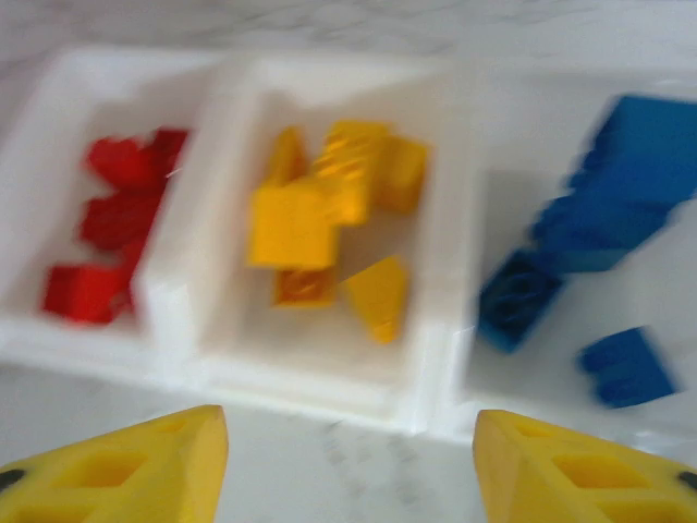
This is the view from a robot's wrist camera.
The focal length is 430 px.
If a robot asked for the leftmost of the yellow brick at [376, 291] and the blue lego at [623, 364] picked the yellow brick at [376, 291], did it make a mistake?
no

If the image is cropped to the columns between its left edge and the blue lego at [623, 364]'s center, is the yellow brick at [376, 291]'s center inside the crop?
yes

